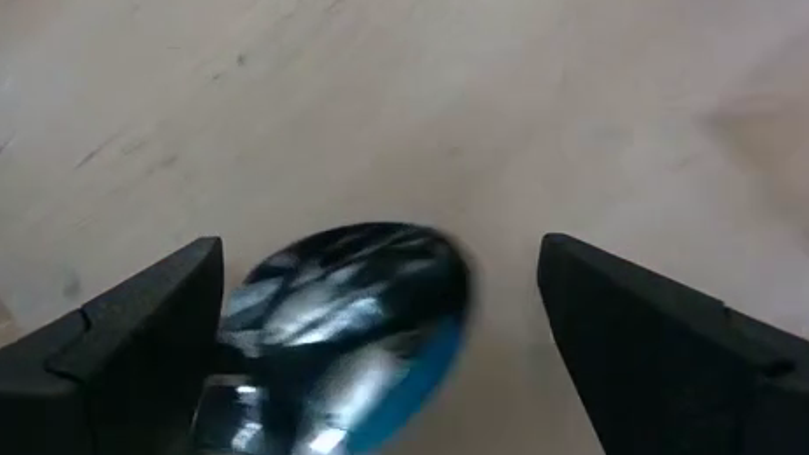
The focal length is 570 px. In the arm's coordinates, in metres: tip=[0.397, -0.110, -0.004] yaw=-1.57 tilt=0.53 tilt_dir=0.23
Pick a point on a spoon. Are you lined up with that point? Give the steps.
Spoon: at (344, 319)
Spot straight below the gripper: (383, 258)
Error right in the picture ≈ -0.006 m
Error up in the picture ≈ -0.010 m
Picture right, in the arm's axes = (cos(yaw), sin(yaw)) = (cos(-1.57), sin(-1.57)) = (0.001, -1.000)
Picture up, in the arm's axes = (-sin(yaw), cos(yaw)) = (1.000, 0.001)
Move = error right * picture right + error up * picture up = -0.006 * (0.001, -1.000) + (-0.010) * (1.000, 0.001) = (-0.010, 0.006) m
Target = tip + move = (0.397, -0.110) + (-0.010, 0.006) = (0.387, -0.104) m
Distance to move = sqrt((-0.010)^2 + 0.006^2) = 0.012 m
Lined up (within 0.02 m)? 0.012 < 0.02, so yes
